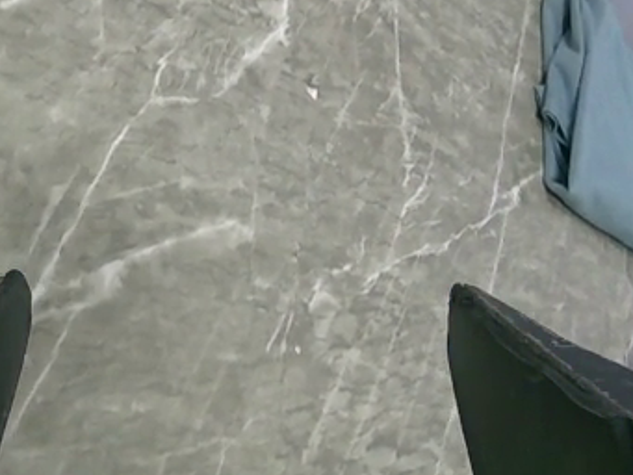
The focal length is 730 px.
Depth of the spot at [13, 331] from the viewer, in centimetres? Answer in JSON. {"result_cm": 13.9}
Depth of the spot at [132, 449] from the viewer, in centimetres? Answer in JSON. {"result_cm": 32.2}
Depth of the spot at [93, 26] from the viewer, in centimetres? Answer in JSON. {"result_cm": 34.3}
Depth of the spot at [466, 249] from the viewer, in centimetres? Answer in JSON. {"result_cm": 53.9}
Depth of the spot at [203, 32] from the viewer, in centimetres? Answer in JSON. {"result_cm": 39.3}
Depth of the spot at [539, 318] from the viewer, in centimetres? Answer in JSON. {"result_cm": 59.7}
